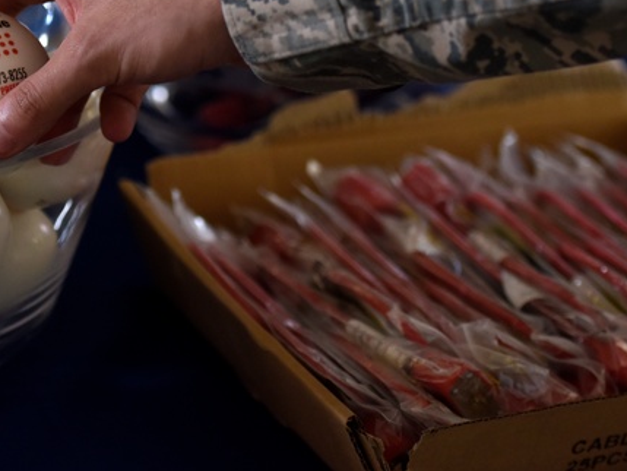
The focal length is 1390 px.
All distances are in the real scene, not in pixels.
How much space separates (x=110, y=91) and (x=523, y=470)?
336 millimetres

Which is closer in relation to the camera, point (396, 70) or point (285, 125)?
point (396, 70)

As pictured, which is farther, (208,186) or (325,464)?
(208,186)

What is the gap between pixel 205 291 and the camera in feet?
2.99

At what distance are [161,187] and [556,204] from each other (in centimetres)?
30

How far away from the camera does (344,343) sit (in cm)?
90

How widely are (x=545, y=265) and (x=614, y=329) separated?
10 cm

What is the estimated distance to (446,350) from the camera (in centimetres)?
89

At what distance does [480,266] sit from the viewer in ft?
3.28

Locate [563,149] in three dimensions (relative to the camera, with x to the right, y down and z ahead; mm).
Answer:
(210, -73, 1191)

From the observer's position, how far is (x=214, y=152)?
1.07 m

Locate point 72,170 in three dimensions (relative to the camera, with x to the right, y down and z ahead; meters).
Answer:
(-0.15, -0.04, 0.83)

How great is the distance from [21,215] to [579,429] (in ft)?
1.15

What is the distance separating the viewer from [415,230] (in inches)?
40.4

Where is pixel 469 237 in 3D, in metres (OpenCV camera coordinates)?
(0.11, 0.00, 1.03)

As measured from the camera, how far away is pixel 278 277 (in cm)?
97

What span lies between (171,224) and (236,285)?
0.08 meters

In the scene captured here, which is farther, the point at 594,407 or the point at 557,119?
the point at 557,119

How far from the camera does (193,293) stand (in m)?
0.94

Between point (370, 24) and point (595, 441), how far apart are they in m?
0.28

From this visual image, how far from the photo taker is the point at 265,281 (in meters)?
0.97
